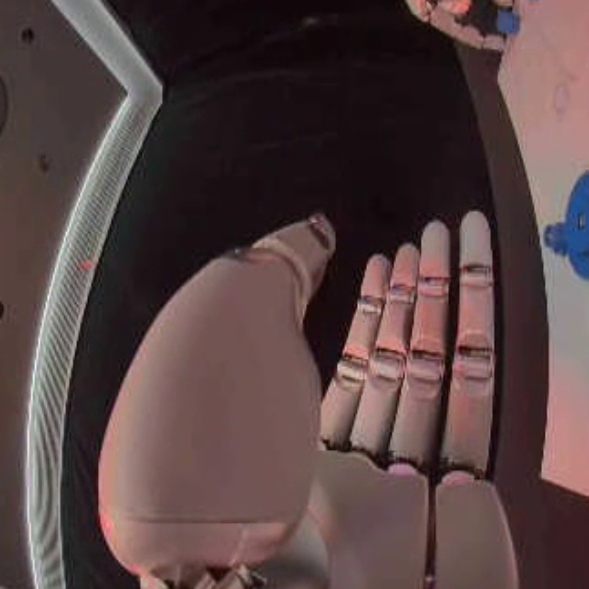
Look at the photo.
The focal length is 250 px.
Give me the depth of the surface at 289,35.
The surface at 289,35 sits 918 millimeters from the camera.
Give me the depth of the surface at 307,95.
The surface at 307,95 sits 783 millimeters from the camera.
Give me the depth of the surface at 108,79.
The surface at 108,79 sits 1006 millimeters from the camera.
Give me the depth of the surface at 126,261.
The surface at 126,261 sits 874 millimeters from the camera.
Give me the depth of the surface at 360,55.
The surface at 360,55 sits 739 millimeters from the camera.
